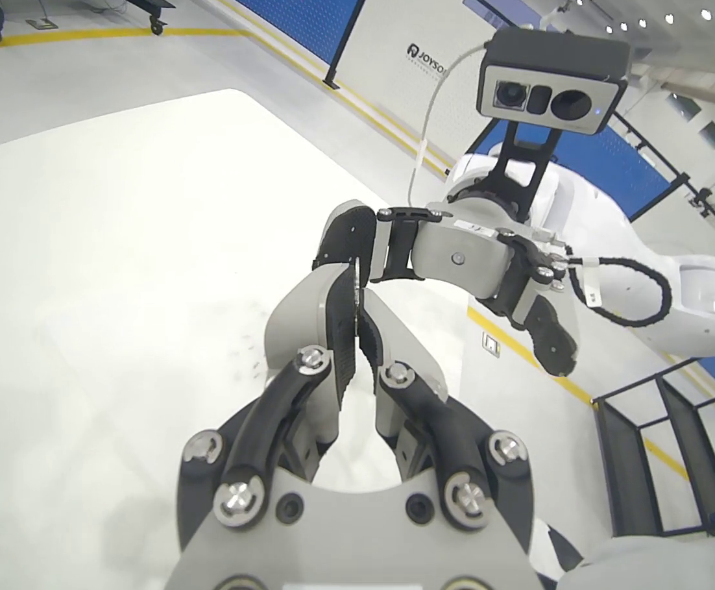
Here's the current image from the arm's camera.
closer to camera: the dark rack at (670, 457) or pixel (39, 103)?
Pixel (39, 103)
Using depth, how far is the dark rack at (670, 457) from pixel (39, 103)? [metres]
4.13 m
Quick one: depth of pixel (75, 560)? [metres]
0.17 m
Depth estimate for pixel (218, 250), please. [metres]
0.35 m
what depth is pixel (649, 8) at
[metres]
3.29 m
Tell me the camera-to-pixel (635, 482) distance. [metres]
1.58 m
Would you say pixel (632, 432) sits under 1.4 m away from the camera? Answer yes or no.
No
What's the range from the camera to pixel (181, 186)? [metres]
0.37 m
